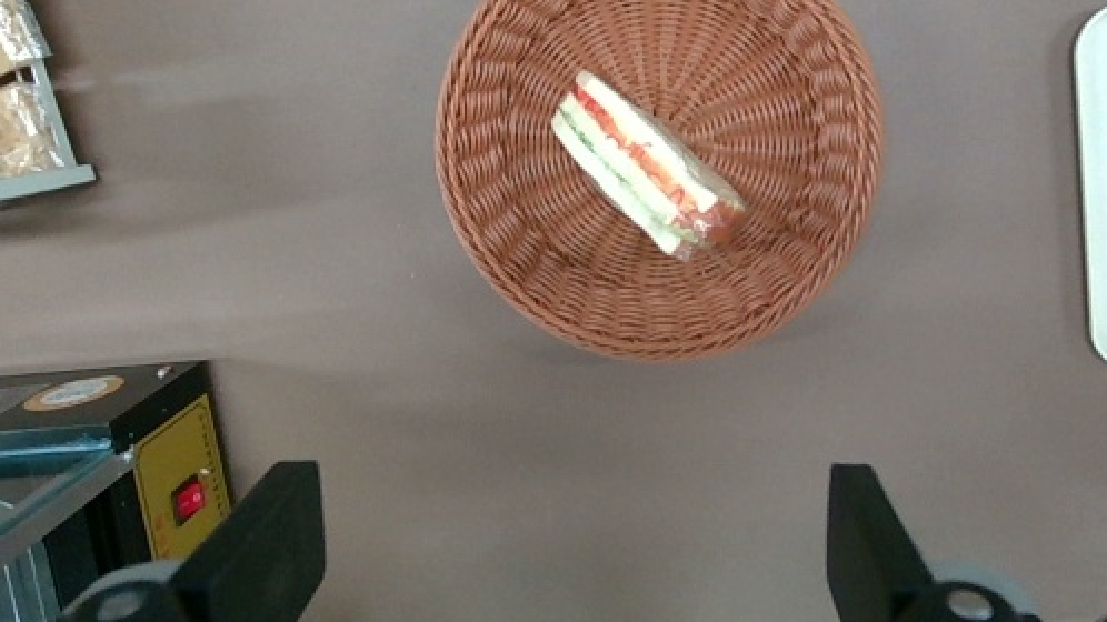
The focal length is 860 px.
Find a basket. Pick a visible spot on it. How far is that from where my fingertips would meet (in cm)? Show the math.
Where the fingertips would meet: pixel (582, 476), depth ≈ 16.3 cm
Basket: pixel (721, 38), depth ≈ 59.1 cm
Ahead = object depth - fingertip depth = 59.1 - 16.3 = 42.8 cm
Right of the fingertips ≈ 6.3 cm
Down from the fingertips ≈ -16.3 cm
Straight-line distance = sqrt(ahead^2 + right^2 + down^2) = sqrt(42.8^2 + 6.3^2 + (-16.3)^2) = 46.2 cm
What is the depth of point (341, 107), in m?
0.63
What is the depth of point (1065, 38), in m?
0.60
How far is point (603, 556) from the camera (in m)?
0.68
